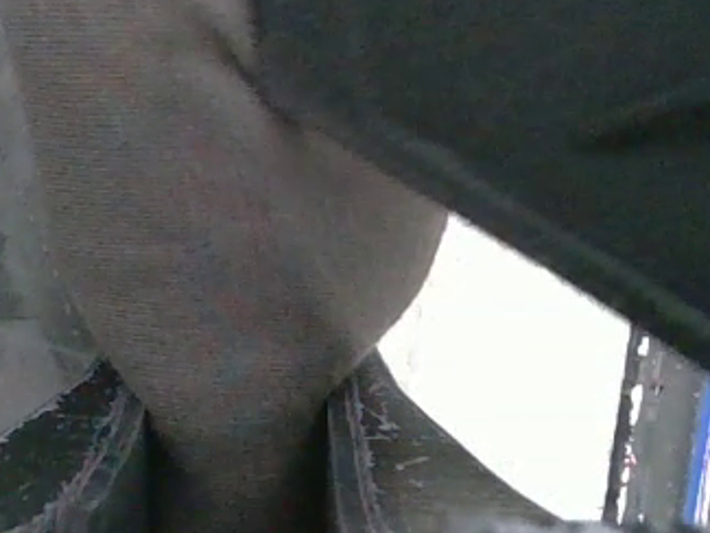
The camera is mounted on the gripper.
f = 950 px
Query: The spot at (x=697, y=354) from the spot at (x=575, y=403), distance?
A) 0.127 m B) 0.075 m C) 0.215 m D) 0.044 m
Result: C
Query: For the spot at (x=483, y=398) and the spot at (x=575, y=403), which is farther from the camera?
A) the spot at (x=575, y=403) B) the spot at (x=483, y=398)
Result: A
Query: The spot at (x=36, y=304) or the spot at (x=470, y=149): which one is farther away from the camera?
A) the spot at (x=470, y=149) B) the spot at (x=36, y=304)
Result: B
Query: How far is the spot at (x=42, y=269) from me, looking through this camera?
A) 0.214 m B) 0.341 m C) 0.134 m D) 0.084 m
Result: C
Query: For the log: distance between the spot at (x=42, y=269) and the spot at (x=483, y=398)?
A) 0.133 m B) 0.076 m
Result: A
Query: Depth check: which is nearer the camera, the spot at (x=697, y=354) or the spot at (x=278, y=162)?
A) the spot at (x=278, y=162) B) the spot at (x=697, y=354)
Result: B
